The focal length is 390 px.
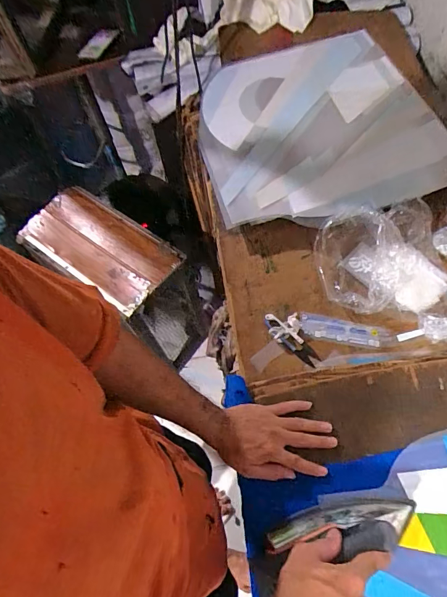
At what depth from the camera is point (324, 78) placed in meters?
0.886

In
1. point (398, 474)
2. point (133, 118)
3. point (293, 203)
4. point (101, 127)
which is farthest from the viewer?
point (133, 118)

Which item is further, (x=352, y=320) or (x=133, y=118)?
(x=133, y=118)

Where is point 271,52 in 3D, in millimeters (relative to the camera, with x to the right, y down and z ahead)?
(116, -596, 950)

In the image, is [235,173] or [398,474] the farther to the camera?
[235,173]

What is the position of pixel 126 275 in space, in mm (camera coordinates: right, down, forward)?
(-260, -62, 1047)

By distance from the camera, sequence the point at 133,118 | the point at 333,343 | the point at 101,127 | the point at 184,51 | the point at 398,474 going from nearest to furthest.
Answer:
the point at 398,474 < the point at 333,343 < the point at 184,51 < the point at 101,127 < the point at 133,118

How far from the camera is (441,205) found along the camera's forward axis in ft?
2.503

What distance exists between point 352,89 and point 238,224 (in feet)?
1.403

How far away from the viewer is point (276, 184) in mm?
780

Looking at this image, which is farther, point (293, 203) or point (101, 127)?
point (101, 127)

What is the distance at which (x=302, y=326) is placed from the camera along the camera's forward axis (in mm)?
702

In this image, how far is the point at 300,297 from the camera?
725mm

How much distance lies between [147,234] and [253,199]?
437mm

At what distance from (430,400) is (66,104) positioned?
61.85 inches

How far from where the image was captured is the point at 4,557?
0.700 ft

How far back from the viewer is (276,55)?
3.040 feet

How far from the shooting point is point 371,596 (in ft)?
1.608

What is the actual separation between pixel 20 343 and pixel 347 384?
1.630 ft

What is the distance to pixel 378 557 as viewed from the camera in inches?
17.09

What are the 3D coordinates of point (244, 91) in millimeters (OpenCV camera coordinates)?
(47, -471, 892)

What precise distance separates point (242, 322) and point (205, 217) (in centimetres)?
59.6

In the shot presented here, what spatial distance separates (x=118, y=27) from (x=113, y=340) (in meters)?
1.262
